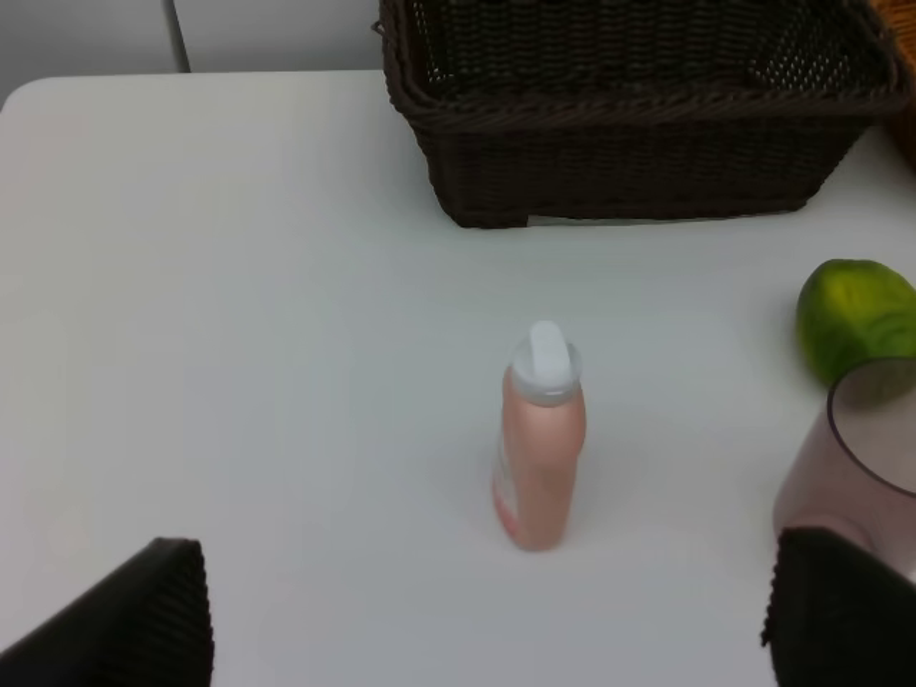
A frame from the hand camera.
Q: If the bottle near (541,440) and the mauve cup were swept leftward together in the camera's view, which of the bottle near (541,440) or the mauve cup would be at the back, liable to be bumped from behind?
A: the mauve cup
Q: Would you be wrong to say the mauve cup is in neither the centre nor the left of the picture?
A: no
Q: In the camera image, the green fruit near (856,307) is absent from which side of the bottle near (541,440): left or right?
A: left
